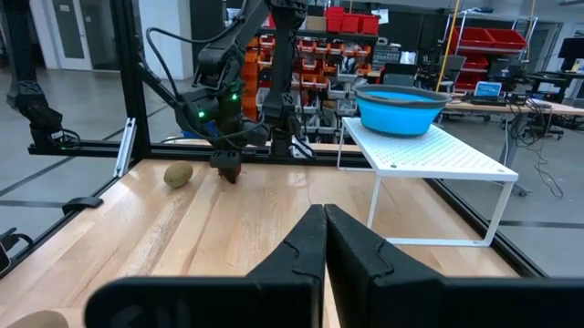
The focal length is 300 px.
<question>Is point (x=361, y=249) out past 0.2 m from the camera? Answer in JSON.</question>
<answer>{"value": false}</answer>
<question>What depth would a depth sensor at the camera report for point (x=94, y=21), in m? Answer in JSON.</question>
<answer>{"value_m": 4.90}</answer>
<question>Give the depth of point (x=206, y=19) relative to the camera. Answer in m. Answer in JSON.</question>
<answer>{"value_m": 3.75}</answer>
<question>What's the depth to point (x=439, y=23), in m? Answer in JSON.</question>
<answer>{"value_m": 3.90}</answer>
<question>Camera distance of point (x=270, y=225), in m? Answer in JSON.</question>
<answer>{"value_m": 0.52}</answer>
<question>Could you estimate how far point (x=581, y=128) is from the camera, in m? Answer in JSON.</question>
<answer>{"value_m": 2.62}</answer>
